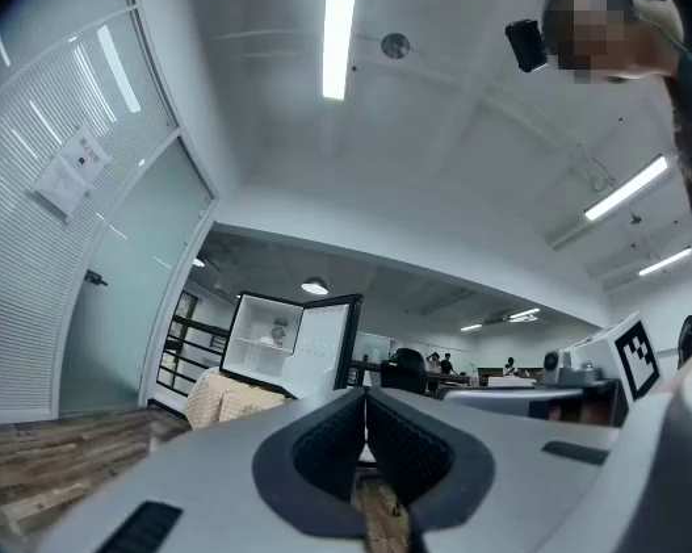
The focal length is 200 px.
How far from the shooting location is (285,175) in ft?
8.46

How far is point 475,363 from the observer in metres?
4.17

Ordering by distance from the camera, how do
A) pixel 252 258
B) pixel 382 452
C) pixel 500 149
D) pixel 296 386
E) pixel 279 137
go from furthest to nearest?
pixel 252 258
pixel 279 137
pixel 500 149
pixel 296 386
pixel 382 452

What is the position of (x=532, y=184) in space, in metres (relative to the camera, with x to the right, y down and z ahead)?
(2.675, -1.416, 2.093)

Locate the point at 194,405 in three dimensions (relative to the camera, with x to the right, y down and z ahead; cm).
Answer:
(-72.3, 58.6, 70.2)

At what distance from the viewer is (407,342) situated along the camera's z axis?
4.39 m

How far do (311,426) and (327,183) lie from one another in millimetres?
2841

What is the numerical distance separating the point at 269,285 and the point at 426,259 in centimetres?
360.7

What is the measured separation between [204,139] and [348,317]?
2280 mm

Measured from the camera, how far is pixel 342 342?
657 mm

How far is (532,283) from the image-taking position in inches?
93.85

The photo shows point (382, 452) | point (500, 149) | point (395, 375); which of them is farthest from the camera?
point (500, 149)

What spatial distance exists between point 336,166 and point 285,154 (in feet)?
2.66

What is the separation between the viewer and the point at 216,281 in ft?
14.57

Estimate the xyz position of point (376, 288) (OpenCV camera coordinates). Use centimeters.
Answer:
(70.9, 27.5, 460.9)

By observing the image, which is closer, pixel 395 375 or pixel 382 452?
pixel 382 452

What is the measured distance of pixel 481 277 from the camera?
229.6cm

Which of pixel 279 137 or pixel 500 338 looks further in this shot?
pixel 500 338

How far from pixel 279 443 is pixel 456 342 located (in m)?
5.44

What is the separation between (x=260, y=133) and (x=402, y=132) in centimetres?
194.8

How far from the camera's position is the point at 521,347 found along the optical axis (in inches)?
162.08

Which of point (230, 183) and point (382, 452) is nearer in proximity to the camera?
point (382, 452)

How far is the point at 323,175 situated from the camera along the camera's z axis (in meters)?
2.62
